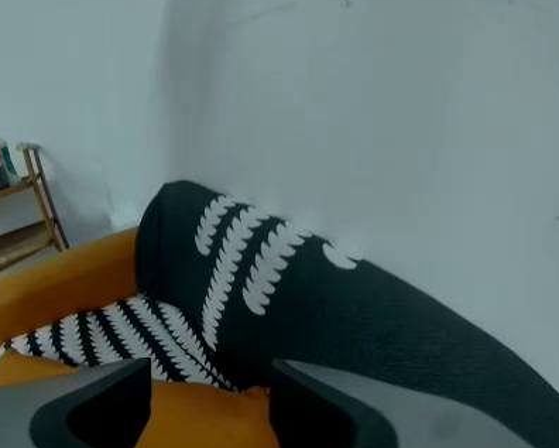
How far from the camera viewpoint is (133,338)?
0.340 metres

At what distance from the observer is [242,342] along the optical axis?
0.951ft

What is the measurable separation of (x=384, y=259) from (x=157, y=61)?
1.890ft

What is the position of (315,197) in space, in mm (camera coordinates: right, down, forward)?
(45, -33, 276)

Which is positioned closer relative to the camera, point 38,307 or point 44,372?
point 44,372

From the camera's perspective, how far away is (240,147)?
328 millimetres

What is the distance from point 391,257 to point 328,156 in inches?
5.15

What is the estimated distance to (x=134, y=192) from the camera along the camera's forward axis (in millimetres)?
674

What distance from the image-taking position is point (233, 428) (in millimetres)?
185

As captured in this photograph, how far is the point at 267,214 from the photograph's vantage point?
327 millimetres

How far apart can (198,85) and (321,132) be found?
24.9cm

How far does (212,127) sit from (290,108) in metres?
0.158

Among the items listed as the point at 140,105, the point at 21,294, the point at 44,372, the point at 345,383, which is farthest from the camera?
the point at 140,105

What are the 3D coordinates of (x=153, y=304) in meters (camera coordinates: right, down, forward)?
(-0.289, 0.186, 0.416)

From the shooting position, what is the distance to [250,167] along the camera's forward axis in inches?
12.89

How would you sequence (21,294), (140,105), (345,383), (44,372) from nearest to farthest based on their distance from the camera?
(345,383), (44,372), (21,294), (140,105)

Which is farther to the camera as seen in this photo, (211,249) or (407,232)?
(211,249)

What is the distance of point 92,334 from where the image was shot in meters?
0.298

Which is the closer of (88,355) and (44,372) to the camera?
(44,372)

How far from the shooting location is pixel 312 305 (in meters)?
0.241

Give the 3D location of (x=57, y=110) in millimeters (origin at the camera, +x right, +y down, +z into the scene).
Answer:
(-857, -530, 546)

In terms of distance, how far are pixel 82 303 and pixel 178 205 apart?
1.054 feet

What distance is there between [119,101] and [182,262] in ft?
2.148
